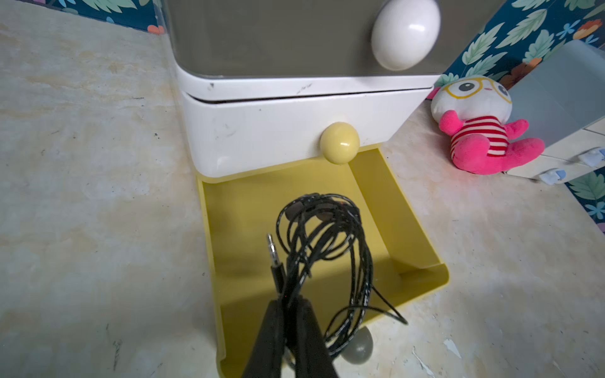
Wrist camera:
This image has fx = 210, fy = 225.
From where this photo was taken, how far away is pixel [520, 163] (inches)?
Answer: 13.1 inches.
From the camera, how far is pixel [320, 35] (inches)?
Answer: 4.1 inches.
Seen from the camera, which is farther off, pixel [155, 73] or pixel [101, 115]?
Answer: Pixel [155, 73].
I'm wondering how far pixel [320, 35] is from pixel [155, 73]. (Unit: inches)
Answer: 11.1 inches.
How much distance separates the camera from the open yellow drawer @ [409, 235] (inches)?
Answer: 8.5 inches.
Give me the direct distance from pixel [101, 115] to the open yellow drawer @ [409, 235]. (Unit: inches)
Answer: 13.9 inches.
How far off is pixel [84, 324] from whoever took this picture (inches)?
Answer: 6.0 inches.
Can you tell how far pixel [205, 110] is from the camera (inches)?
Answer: 4.2 inches.
